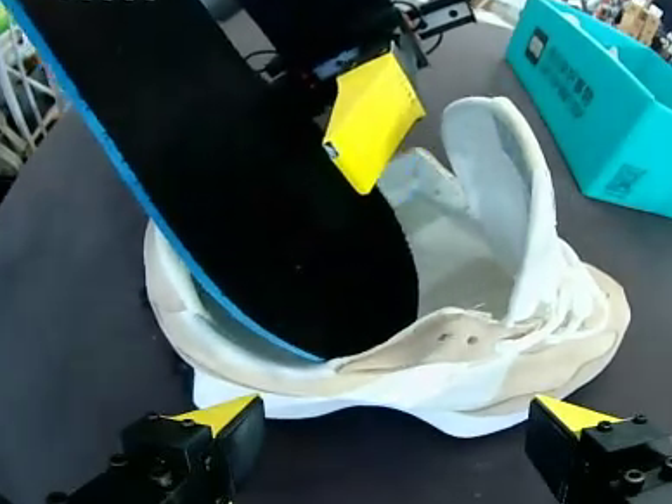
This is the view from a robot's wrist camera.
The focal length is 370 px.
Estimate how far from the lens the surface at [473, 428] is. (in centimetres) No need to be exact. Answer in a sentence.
The surface at [473, 428] appears at a camera distance of 18cm.
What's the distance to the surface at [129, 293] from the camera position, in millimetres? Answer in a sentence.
The surface at [129, 293] sits 231mm from the camera.
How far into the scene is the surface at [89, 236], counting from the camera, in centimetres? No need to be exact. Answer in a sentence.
The camera sees the surface at [89, 236] at a depth of 26cm.
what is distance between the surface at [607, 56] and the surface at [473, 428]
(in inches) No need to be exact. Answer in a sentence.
From the surface at [607, 56] to the surface at [473, 428] it is 15in.
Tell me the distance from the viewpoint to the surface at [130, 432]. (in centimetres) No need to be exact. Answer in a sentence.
Relative to the camera, the surface at [130, 432] sits at a depth of 7cm.
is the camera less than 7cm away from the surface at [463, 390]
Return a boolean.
False
